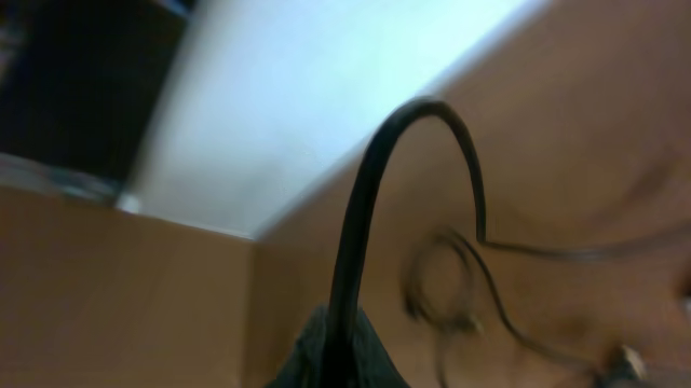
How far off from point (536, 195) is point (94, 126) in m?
0.811

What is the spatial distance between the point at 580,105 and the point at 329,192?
53.7cm

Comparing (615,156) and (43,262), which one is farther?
(43,262)

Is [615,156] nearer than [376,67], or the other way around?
[615,156]

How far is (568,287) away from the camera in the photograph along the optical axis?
0.380 m

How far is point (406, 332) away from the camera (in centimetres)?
53.9

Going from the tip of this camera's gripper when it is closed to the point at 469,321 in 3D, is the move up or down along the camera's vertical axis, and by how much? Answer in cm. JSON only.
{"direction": "down", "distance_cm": 13.5}

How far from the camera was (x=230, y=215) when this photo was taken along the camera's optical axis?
3.358ft

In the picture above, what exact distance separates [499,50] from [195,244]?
908 mm

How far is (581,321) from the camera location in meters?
0.361

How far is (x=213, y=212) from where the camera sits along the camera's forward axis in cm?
100.8

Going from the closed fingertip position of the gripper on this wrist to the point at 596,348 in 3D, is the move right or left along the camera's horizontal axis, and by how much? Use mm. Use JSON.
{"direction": "right", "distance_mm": 252}

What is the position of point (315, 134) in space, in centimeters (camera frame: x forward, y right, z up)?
(75.1, -5.7, 12.6)

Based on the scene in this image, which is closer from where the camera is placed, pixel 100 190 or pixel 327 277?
pixel 327 277

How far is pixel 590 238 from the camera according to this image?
376mm

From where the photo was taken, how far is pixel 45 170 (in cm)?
82.5

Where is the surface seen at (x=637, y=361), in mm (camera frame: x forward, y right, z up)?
(318, 270, -154)

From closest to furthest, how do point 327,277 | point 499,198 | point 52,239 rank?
point 499,198, point 327,277, point 52,239

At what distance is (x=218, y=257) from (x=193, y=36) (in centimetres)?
67.7

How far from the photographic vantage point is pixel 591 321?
1.161 ft

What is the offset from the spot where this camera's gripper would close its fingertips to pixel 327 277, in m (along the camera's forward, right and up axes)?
(0.654, -0.031, -0.145)

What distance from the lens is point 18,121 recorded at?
69.2 centimetres

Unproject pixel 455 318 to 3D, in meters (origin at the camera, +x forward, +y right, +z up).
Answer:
(0.479, 0.154, -0.172)

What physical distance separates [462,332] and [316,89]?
0.470 m

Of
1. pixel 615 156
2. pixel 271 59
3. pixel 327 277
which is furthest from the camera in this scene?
pixel 327 277

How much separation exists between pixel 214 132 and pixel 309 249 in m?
0.344

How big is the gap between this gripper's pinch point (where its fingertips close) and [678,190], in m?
0.397
